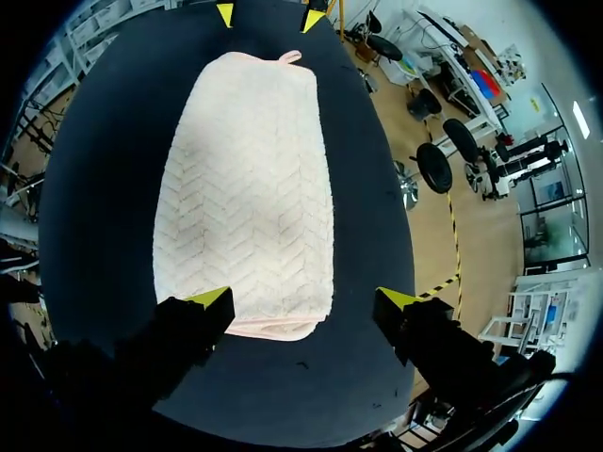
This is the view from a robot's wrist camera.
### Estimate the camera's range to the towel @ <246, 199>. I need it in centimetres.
about 19.7 centimetres

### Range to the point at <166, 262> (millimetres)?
about 161 millimetres

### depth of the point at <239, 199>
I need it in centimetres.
about 19.5 centimetres

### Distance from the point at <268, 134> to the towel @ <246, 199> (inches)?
about 3.4 inches

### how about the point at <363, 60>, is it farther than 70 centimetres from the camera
yes

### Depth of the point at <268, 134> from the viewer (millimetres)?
about 217 millimetres

